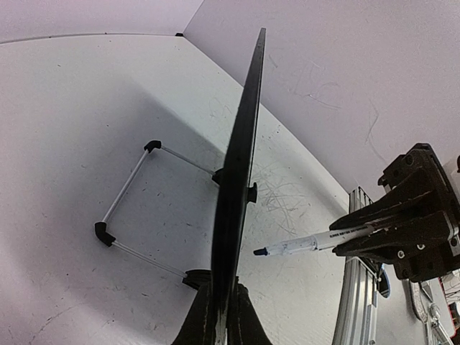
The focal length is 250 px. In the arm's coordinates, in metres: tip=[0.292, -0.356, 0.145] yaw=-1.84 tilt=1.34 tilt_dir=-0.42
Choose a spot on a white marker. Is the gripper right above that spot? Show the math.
White marker: pixel (316, 244)
Where the gripper would land: (134, 330)
Error right in the image ≈ 0.052 m
Error up in the image ≈ 0.032 m
Image right, in the arm's axes = (cos(yaw), sin(yaw)) = (cos(-1.84), sin(-1.84)) = (-0.266, -0.964)
Image up, in the arm's axes = (-sin(yaw), cos(yaw)) = (0.964, -0.266)
Move = error right × image right + error up × image up = 0.052 × (-0.266, -0.964) + 0.032 × (0.964, -0.266) = (0.017, -0.059) m
Goal = tip + move = (0.292, -0.356) + (0.017, -0.059) = (0.309, -0.415) m
Length of the move = √(0.017² + (-0.059)²) = 0.061 m
Lined up (within 0.02 m)? 0.061 ≥ 0.02, so no
